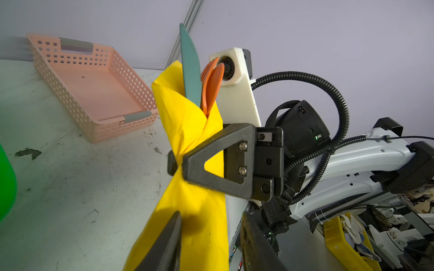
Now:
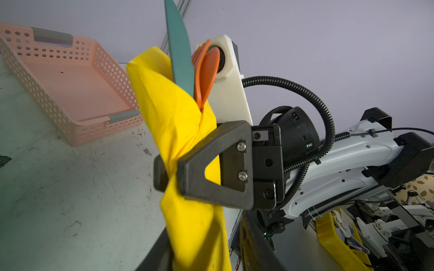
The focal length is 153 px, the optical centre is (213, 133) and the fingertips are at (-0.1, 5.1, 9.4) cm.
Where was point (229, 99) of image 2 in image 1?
[238, 102]
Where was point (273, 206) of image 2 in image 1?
[269, 199]
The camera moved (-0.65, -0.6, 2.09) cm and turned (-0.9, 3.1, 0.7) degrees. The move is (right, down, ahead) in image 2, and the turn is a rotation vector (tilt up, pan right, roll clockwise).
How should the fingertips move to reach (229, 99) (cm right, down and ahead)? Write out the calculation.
In image 1: (238, 102)
Lens distortion: small
Corrected for the turn = (238, 102) rotated by (0.9, -3.1, -0.7) degrees = (229, 99)
Disparity in x = 229 - 229 = 0 px, too small to triangulate
Depth by eye ≈ 13.2 cm
Right of the camera = (x - centre x) * depth / focal length = (229 - 213) * 13.2 / 153 = 1.4 cm
Down from the camera = (y - centre y) * depth / focal length = (99 - 133) * 13.2 / 153 = -2.9 cm
Offset = (right, down, depth) - fingertips = (1.4, -2.9, 13.2) - (-0.1, 5.1, 9.4) = (1.5, -8.0, 3.8) cm
If I closed now, would that point be between the fingertips? no
